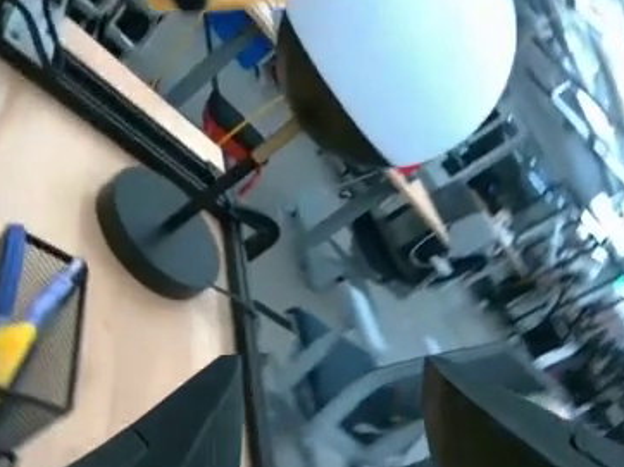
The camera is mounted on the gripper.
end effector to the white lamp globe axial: 0.354m.
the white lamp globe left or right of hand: Right.
